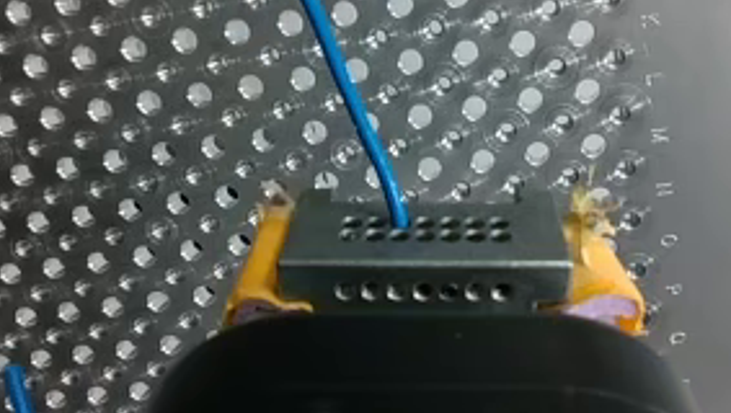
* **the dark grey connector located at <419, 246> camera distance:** 4.9 inches.
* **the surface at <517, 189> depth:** 10.9 inches.
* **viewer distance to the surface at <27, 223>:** 12.6 inches.
